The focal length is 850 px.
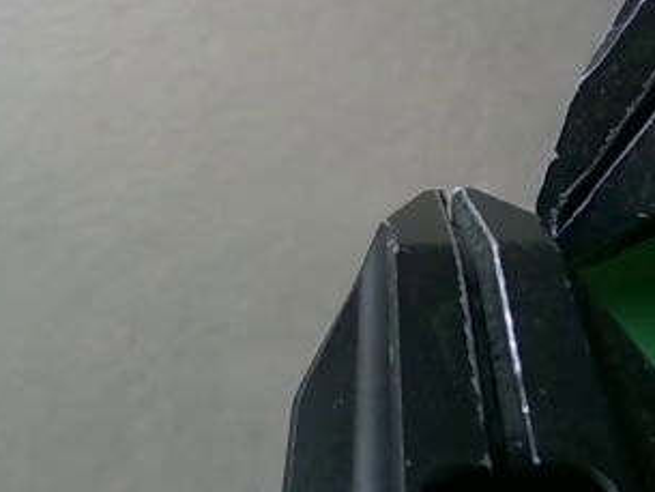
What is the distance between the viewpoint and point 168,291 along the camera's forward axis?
0.106m

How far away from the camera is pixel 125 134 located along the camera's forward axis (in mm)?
117

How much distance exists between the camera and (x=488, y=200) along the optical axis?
0.301ft

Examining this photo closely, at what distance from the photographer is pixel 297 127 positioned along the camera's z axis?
4.49 inches

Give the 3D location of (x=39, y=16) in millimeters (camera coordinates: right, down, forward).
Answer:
(-44, -35, 130)

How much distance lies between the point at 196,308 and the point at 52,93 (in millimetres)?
42

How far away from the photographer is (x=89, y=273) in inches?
4.27

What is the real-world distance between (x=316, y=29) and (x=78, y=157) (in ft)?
0.125

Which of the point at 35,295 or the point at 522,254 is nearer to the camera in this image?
the point at 522,254

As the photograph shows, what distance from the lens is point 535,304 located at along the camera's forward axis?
72mm

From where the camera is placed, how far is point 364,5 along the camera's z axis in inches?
4.83

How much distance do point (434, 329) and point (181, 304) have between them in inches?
1.77

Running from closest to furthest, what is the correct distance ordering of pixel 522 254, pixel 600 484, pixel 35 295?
pixel 600 484 → pixel 522 254 → pixel 35 295

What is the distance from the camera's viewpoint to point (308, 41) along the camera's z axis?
4.76 inches

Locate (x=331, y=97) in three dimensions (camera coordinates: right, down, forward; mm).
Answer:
(1, -20, 116)

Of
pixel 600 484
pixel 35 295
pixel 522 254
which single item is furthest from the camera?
pixel 35 295

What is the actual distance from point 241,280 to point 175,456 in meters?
0.022

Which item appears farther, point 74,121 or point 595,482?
point 74,121

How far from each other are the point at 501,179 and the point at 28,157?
0.210 feet

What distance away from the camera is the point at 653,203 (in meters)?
0.081

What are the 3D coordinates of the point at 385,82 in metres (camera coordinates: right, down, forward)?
(0.008, -0.023, 0.116)

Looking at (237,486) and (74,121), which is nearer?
(237,486)

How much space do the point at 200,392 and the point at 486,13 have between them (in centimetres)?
6.5
